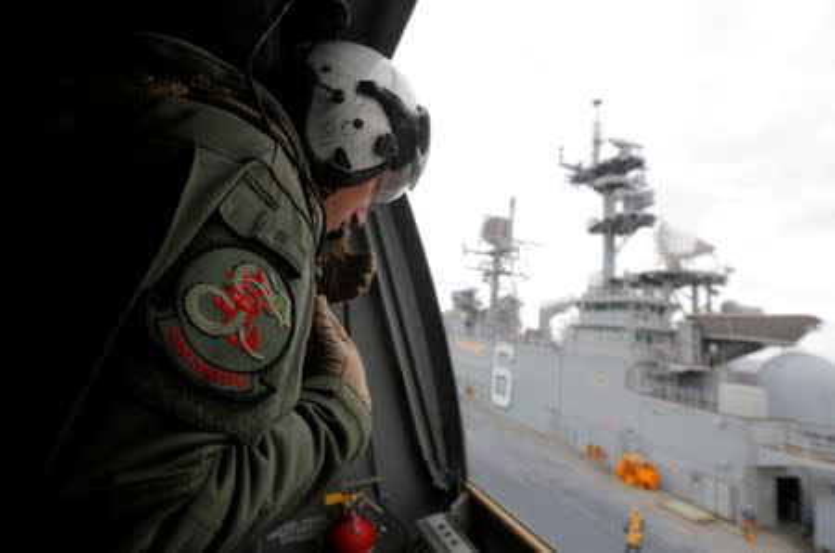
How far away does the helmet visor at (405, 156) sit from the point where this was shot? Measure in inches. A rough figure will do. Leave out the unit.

30

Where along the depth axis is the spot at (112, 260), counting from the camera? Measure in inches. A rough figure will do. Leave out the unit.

15

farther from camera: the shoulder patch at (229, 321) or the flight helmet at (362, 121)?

flight helmet

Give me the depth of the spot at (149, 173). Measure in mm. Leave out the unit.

409

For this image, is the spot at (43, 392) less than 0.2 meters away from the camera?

no

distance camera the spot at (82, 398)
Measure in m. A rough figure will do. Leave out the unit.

0.36

